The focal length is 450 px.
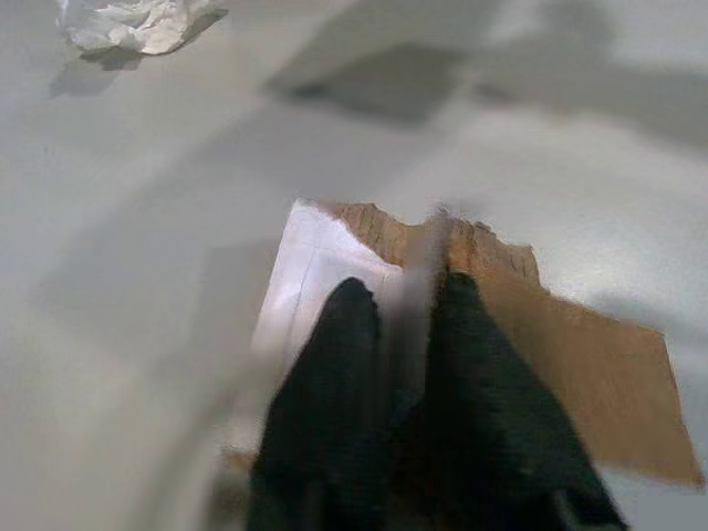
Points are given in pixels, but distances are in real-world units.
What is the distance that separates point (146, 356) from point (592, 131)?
7.22 inches

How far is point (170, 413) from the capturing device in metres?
0.128

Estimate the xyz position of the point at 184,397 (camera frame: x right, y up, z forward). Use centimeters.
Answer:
(-5.0, -3.9, 13.0)

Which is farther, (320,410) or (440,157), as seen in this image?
(440,157)

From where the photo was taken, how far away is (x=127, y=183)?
7.45 inches

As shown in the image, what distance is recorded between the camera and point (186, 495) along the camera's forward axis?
0.373ft

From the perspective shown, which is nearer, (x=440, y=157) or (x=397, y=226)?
(x=397, y=226)

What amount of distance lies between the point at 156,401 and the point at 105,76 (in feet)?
0.618

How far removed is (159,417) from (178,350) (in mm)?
21

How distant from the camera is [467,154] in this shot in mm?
177

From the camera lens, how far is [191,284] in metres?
0.155

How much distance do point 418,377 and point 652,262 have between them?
102 mm

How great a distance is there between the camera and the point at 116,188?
0.618 ft

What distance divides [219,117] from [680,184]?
18.8cm

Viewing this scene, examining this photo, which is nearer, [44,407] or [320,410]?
[320,410]

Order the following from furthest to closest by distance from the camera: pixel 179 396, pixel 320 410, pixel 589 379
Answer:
pixel 179 396, pixel 589 379, pixel 320 410

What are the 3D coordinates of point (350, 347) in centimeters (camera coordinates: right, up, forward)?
(-0.1, -1.4, 7.4)

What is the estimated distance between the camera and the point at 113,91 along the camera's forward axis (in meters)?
0.226

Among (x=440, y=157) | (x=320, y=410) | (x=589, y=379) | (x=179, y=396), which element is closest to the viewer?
(x=320, y=410)

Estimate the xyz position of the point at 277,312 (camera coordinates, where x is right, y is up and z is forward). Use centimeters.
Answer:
(-2.1, -1.3, 11.6)

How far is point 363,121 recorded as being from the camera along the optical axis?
19.2 centimetres

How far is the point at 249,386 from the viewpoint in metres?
0.112

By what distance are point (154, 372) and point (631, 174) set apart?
17.8cm
